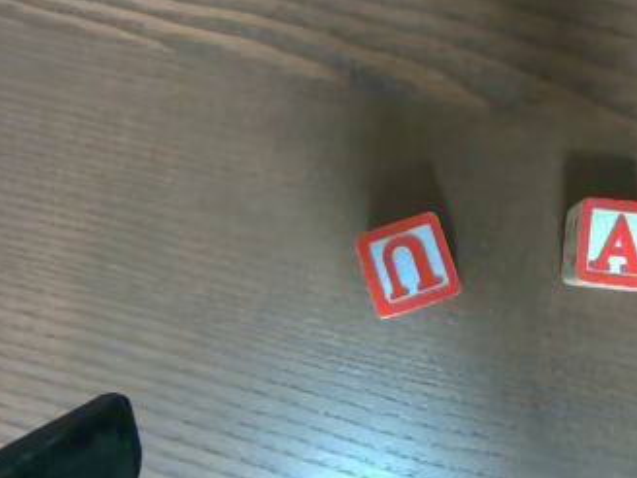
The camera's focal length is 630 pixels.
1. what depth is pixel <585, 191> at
Roughly 23.5 cm from the viewpoint.
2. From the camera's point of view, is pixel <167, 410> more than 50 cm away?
no
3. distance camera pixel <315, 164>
About 25.7 cm.
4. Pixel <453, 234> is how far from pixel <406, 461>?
8.8 cm or so.
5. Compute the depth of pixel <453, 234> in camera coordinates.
About 24.4 cm from the camera.
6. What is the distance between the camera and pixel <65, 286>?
Around 27.2 cm.
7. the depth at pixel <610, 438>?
Pixel <610, 438> sits about 22.6 cm away.
